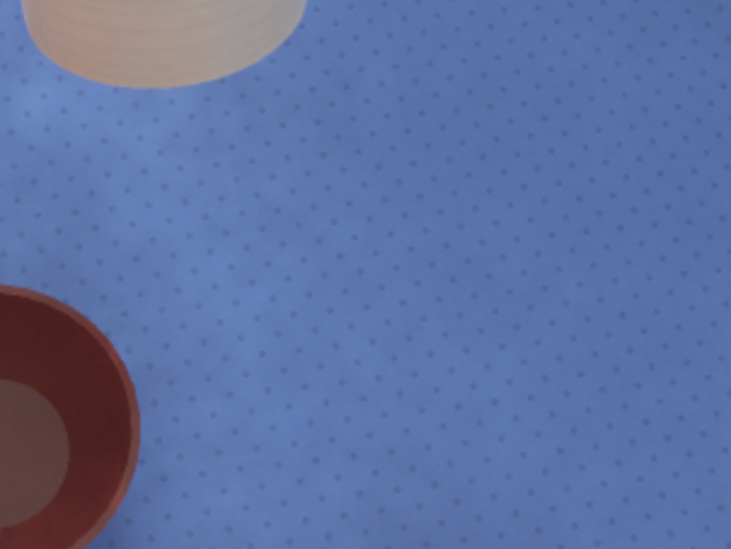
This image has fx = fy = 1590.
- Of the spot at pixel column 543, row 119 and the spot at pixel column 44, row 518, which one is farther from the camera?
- I think the spot at pixel column 543, row 119.
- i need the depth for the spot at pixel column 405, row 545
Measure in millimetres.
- About 553mm from the camera.
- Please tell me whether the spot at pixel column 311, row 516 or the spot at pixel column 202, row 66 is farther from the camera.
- The more distant is the spot at pixel column 311, row 516.
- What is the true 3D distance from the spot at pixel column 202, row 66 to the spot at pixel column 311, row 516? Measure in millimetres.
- Somewhere around 229mm.
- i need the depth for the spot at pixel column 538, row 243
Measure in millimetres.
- The depth is 598mm.
